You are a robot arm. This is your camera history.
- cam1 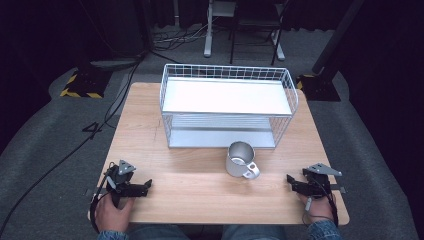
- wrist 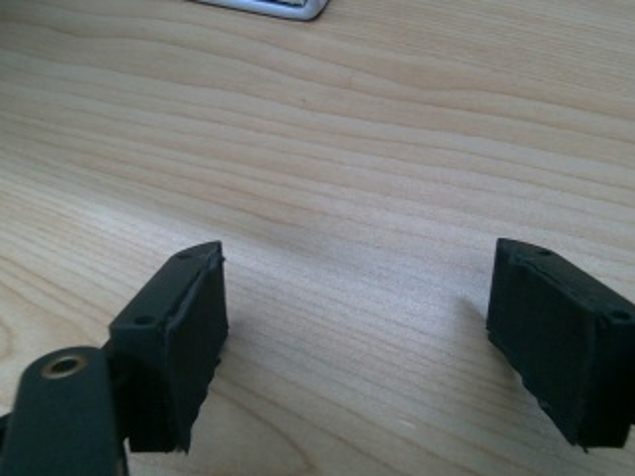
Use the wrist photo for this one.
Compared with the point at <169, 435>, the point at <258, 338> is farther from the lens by 1.6 inches.
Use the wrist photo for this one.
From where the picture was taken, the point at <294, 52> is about 6.3 inches away.
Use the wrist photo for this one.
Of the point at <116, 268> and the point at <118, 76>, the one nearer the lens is the point at <116, 268>.
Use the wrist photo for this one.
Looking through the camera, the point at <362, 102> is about 5.8 inches away.
